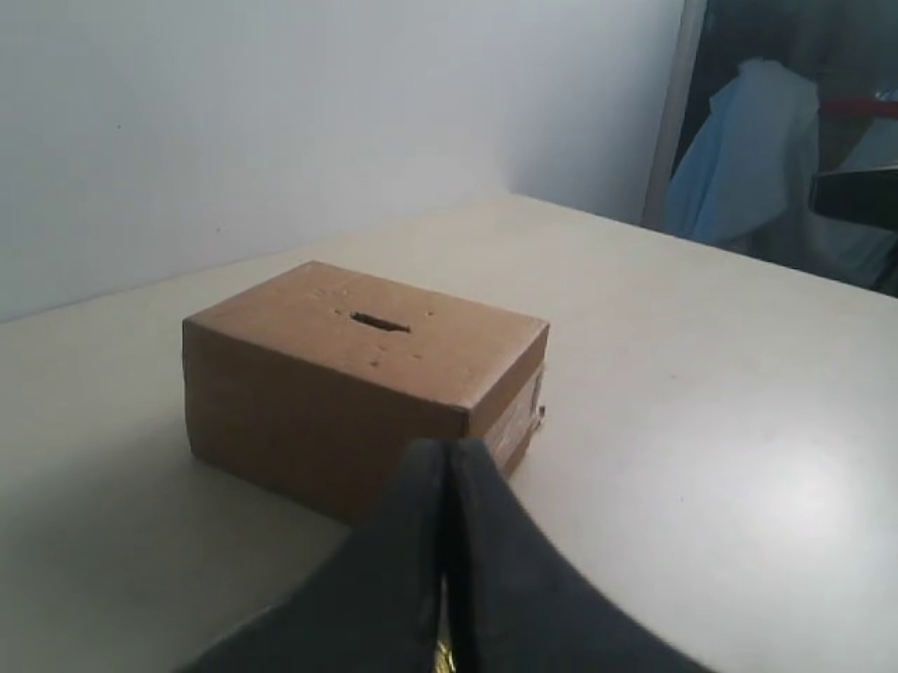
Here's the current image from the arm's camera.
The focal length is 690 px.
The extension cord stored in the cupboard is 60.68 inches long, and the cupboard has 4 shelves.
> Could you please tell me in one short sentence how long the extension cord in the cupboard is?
The extension cord is 60.68 inches long.
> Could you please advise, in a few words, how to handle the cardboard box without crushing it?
Grip opposite sides gently
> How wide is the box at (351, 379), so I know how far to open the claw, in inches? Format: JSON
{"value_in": 6.5}
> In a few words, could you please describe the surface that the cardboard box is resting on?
A pale, smooth, slightly shiny surface
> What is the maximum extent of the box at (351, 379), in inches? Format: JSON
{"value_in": 9.1}
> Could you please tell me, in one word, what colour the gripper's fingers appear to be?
Black
